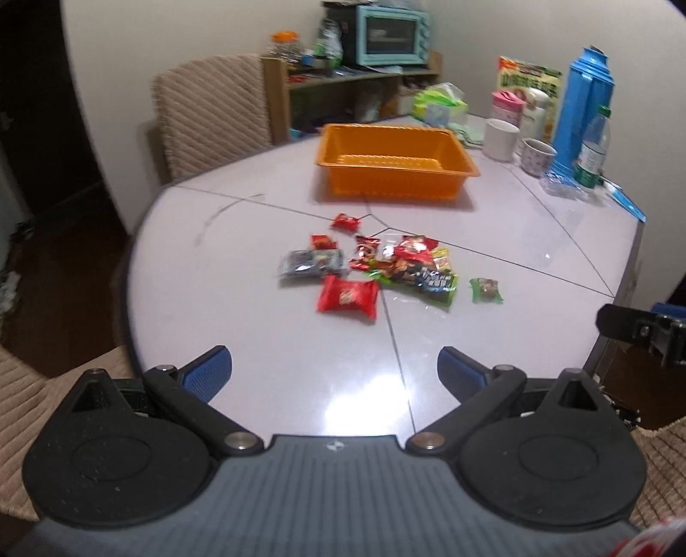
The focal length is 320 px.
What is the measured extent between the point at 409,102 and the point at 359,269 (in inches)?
52.52

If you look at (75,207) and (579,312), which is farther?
(75,207)

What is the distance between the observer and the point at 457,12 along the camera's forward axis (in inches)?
42.66

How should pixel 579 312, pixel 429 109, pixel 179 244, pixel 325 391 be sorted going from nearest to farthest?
pixel 325 391
pixel 579 312
pixel 179 244
pixel 429 109

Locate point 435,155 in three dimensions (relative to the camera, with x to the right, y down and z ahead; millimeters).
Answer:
(221, -253, 647)

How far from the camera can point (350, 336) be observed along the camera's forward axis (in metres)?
0.347

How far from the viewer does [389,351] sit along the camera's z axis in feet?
1.091

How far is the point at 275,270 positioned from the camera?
422 millimetres

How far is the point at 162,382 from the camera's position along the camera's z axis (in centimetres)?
8.1

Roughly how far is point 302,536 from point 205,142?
131.1 cm

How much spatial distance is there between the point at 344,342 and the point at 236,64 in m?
1.166

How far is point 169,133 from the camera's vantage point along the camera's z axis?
1008mm

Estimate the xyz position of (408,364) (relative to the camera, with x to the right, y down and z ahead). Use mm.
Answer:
(77, 98, 320)

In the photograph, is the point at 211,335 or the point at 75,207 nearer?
the point at 211,335

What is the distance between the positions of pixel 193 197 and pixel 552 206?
0.723 m

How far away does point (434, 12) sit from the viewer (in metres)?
1.176

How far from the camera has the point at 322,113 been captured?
155.1cm

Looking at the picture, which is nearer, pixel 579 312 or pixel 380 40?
pixel 579 312

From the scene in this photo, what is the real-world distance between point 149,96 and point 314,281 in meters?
1.258

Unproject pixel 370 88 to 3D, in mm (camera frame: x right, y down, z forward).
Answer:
(175, -901, 1390)

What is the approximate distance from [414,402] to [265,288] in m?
0.226

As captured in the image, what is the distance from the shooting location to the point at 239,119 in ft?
3.757

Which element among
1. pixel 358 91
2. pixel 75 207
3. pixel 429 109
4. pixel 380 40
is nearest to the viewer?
pixel 429 109
